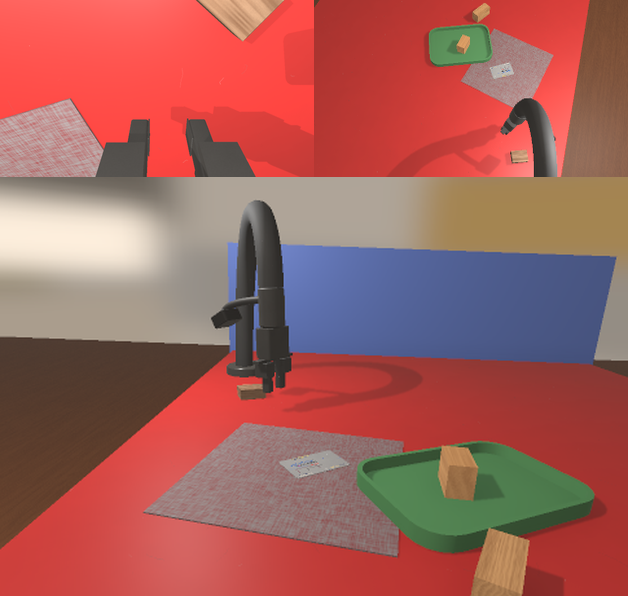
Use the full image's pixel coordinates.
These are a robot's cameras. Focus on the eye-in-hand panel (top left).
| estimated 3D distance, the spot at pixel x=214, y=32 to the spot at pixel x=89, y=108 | 0.132 m. |
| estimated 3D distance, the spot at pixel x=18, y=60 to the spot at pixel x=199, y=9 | 0.152 m. |
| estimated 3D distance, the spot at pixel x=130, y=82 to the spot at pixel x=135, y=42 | 0.036 m. |
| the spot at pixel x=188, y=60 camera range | 0.167 m. |
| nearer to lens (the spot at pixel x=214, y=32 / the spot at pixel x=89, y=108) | The spot at pixel x=214, y=32. |
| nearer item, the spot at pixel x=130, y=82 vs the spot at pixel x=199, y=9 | The spot at pixel x=199, y=9. |
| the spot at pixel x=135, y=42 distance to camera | 0.158 m. |
